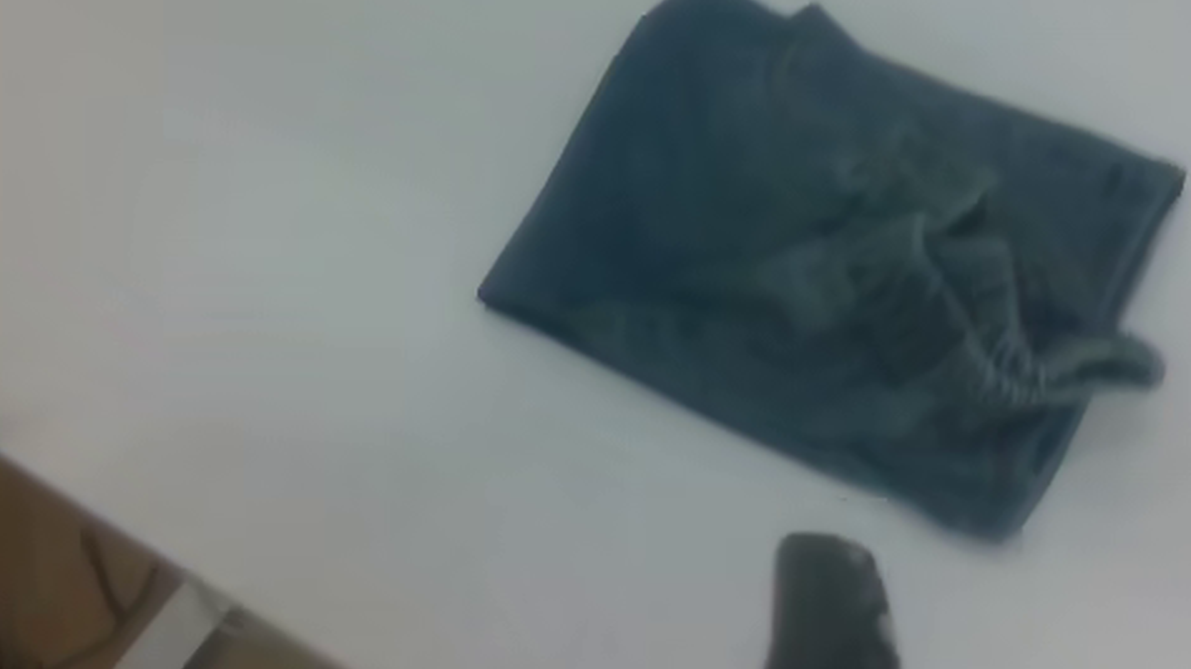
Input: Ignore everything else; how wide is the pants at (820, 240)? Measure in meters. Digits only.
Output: 0.291
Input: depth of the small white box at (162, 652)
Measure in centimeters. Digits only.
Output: 162.5
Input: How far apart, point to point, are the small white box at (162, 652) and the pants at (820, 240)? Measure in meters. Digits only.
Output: 1.209
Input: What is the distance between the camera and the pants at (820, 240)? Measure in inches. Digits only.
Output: 25.9
